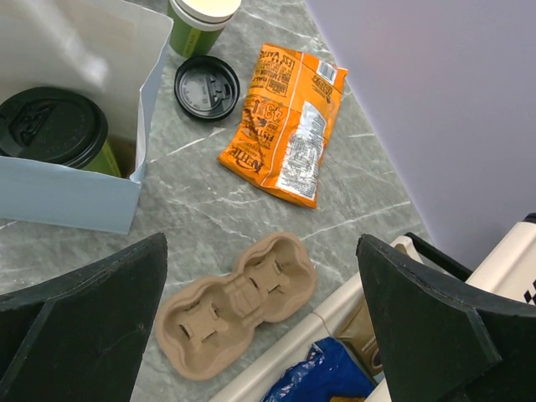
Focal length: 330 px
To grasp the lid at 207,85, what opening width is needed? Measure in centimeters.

9.1 cm

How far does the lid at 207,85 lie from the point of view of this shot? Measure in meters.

0.480 m

